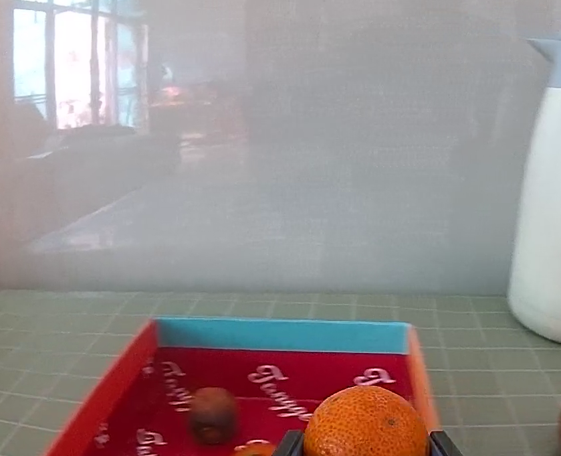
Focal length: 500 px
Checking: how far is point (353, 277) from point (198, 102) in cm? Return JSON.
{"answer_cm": 24.2}
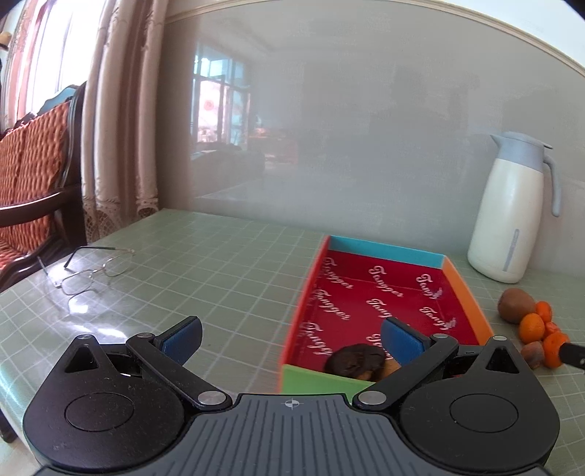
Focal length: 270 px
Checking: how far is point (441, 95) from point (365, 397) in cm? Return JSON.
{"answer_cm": 56.5}
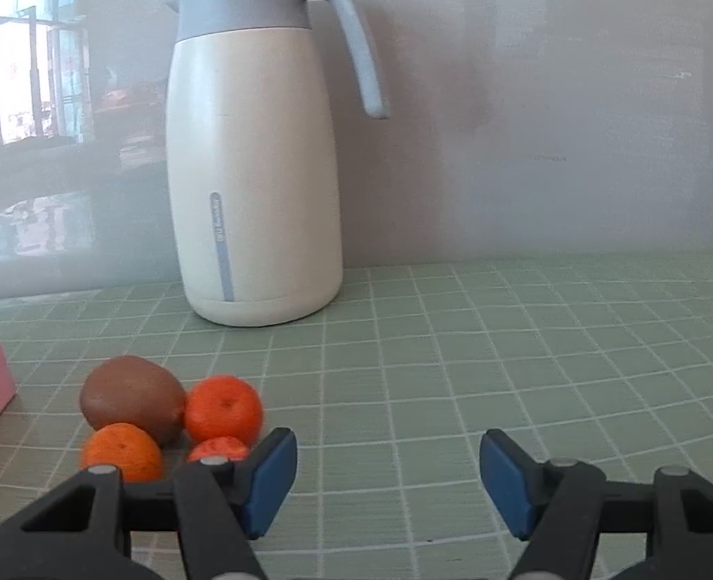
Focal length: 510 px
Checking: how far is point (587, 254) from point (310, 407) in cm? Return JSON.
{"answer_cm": 33.3}
